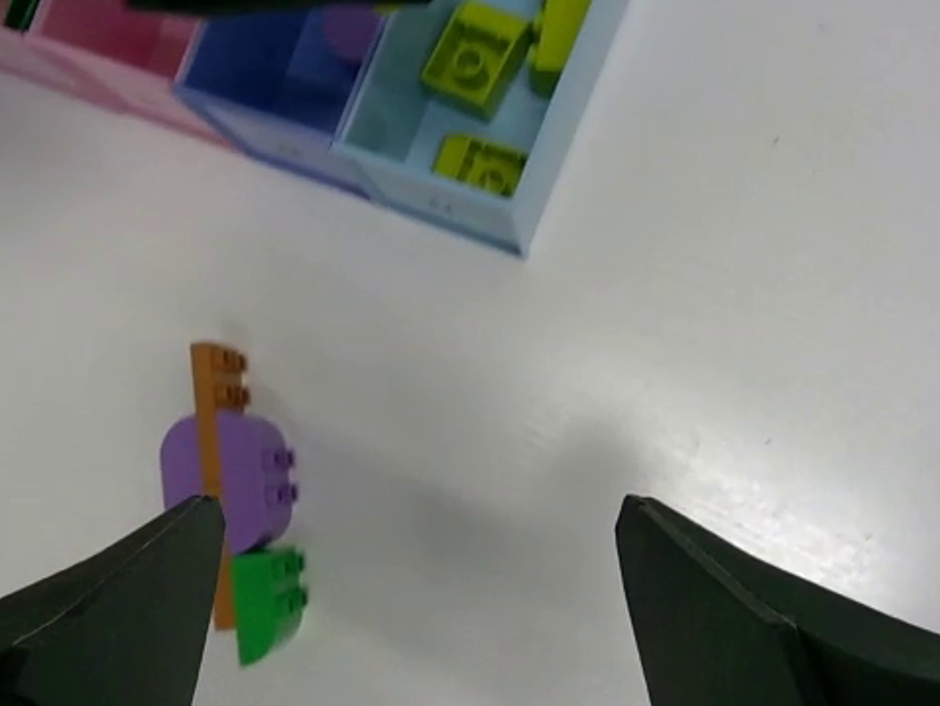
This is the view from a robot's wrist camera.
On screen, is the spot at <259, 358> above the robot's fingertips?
Yes.
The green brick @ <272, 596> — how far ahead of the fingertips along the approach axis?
7.3 cm from the fingertips.
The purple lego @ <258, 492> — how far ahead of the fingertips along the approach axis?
10.9 cm from the fingertips.
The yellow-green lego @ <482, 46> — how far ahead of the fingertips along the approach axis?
26.2 cm from the fingertips.
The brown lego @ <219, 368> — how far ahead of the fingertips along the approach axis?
15.7 cm from the fingertips.
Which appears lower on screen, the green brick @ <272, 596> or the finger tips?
In the picture, the green brick @ <272, 596> appears lower than the finger tips.
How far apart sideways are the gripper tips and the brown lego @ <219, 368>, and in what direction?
About 9.2 cm left, I think.
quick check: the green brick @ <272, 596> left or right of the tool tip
The answer is left.
